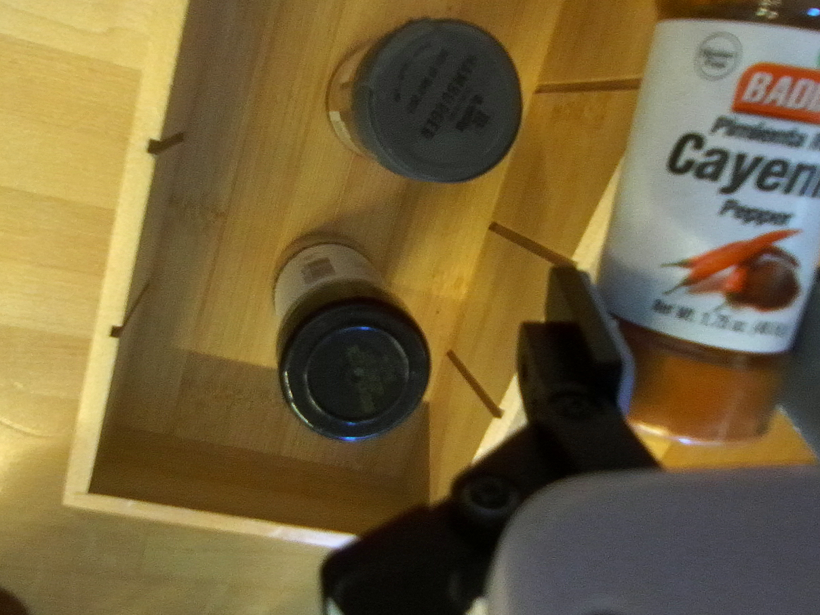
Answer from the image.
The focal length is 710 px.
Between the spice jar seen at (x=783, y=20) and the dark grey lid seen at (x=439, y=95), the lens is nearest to the spice jar.
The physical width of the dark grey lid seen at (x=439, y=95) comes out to 4.4 cm.
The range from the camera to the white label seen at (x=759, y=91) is 12.5 cm.
